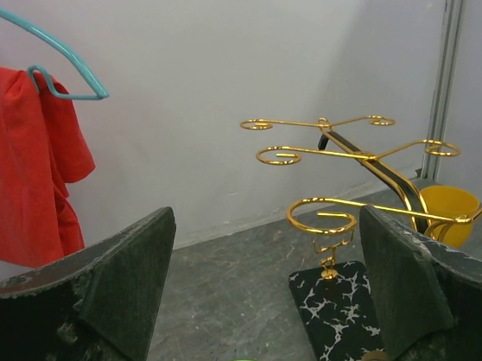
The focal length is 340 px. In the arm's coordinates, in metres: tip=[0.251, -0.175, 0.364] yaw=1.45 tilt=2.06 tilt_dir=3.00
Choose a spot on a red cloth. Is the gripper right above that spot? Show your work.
Red cloth: at (40, 153)
Spot straight below the gripper: below the picture
Offset right in the picture: about -0.234 m
Offset up in the picture: about 0.192 m
Picture right, in the arm's axes = (cos(yaw), sin(yaw)) = (cos(1.45), sin(1.45)) = (0.121, 0.993)
Picture up, in the arm's axes = (-sin(yaw), cos(yaw)) = (-0.993, 0.121)
Move = offset right * picture right + offset up * picture up = -0.234 * (0.121, 0.993) + 0.192 * (-0.993, 0.121) = (-0.219, -0.209) m
New position = tip + move = (0.251, -0.175) + (-0.219, -0.209) = (0.032, -0.384) m
Length of the move = sqrt((-0.219)^2 + (-0.209)^2) = 0.303 m
Lined up (within 0.02 m)? 0.303 >= 0.02, so no
